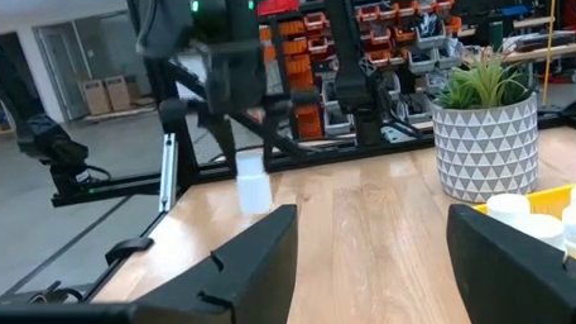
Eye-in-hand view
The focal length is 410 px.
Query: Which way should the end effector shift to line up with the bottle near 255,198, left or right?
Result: Relative to the end effector, the bottle near 255,198 falls on the left.
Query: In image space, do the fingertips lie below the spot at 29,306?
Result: No.
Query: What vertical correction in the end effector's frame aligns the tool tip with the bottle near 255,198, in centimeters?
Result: For the arm to point straight at the bottle near 255,198, its up/down shift in the tool frame is 19.1 cm down.
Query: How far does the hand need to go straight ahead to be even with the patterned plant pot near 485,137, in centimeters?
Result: In the gripper's forward direction, the gap from the tips to the patterned plant pot near 485,137 measures 37.6 cm.
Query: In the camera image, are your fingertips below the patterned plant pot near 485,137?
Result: Yes.
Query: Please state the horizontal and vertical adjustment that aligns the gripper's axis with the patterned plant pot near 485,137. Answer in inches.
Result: In the gripper frame, pointing the fingers straight at the patterned plant pot near 485,137 calls for a shift of 6.8 in to the right and 4.1 in down.
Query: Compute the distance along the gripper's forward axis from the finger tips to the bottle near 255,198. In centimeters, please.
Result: Projected onto the approach axis, the distance from the fingertips to the bottle near 255,198 comes to 38.2 cm.
